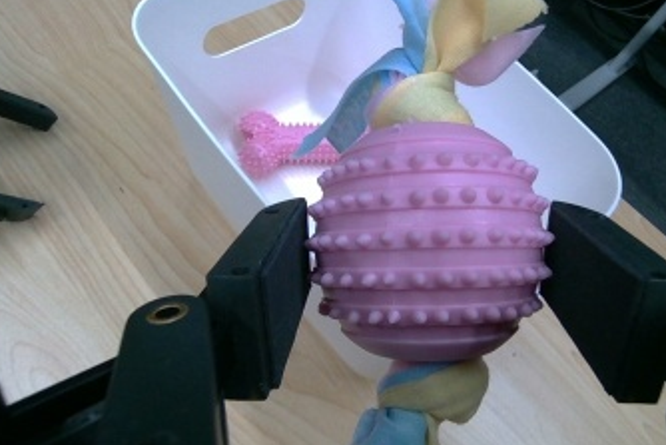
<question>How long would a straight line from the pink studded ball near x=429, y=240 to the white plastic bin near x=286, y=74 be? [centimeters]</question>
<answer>32.7 centimeters.</answer>
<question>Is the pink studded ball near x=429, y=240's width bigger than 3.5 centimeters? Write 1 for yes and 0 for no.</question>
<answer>1</answer>
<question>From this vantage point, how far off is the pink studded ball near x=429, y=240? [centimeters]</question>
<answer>7.8 centimeters.</answer>
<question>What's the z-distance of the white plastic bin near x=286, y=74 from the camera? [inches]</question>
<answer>14.4 inches.</answer>
